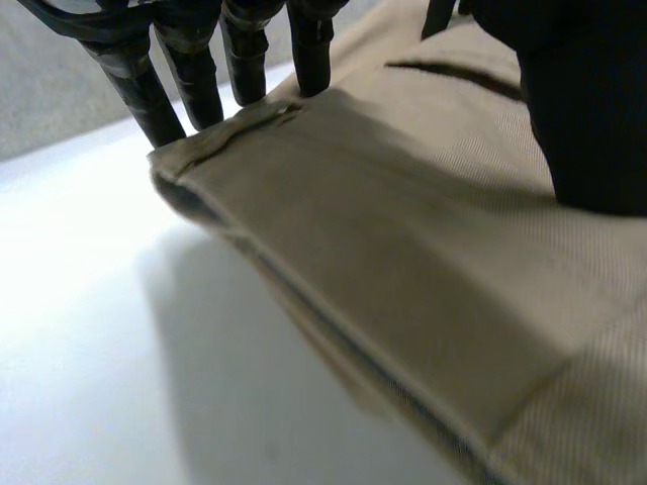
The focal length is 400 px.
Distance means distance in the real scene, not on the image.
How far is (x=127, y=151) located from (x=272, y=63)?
293 millimetres

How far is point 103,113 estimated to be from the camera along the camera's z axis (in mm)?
563

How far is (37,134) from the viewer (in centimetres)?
53.2

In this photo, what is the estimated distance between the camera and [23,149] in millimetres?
528

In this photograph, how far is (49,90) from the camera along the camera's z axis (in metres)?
0.521

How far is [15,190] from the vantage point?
1.486ft

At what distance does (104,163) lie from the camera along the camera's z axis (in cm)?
48.4

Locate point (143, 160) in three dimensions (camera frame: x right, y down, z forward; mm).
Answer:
(-221, -104, 481)

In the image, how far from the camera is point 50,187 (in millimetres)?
454

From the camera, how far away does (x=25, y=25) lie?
0.487 m

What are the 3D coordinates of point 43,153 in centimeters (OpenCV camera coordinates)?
(-37.3, -12.4, 52.2)

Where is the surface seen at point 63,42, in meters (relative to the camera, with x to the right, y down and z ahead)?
(-0.340, -0.264, 0.511)

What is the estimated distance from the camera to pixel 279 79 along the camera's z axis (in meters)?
0.605
